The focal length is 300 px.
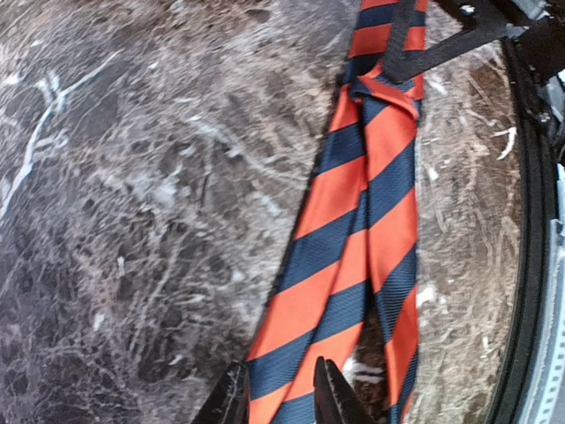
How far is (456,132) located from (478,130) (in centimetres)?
2.9

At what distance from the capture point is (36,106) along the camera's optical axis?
0.130 meters

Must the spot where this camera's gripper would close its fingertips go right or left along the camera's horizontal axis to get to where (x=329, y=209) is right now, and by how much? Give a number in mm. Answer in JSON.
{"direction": "right", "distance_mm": 25}

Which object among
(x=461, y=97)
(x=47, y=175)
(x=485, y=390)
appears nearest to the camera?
(x=47, y=175)

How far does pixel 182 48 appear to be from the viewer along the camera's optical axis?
156 millimetres

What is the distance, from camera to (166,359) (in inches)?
4.80

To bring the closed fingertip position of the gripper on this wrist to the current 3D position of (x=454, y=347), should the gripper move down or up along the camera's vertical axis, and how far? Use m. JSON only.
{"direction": "down", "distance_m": 0.030}

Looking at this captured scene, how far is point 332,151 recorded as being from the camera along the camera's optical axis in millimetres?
156

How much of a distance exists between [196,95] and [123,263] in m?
0.094

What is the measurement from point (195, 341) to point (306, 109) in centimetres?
13.4

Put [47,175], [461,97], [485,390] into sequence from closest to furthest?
1. [47,175]
2. [485,390]
3. [461,97]

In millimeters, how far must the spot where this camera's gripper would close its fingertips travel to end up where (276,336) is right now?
39

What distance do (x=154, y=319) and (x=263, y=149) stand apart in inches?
3.88

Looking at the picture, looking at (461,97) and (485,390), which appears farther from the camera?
(461,97)

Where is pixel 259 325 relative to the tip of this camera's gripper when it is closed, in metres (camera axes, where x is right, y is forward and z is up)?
(-0.010, 0.042, 0.002)

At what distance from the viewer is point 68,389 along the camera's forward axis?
4.20 inches

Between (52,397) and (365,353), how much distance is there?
0.539 ft

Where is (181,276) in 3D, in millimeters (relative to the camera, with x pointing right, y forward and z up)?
(-43, 132, -29)

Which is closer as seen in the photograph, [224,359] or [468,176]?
[224,359]

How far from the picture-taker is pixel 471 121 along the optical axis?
7.71 inches

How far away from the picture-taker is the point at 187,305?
130 millimetres

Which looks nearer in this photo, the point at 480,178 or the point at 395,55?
the point at 395,55

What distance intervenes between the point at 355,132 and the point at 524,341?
21.2cm

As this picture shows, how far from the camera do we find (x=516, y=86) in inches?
8.96

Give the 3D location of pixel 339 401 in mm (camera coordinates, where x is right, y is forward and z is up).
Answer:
(16, 65, -47)

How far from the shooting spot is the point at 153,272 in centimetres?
12.9

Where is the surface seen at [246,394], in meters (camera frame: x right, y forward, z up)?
(-0.008, 0.072, -0.049)
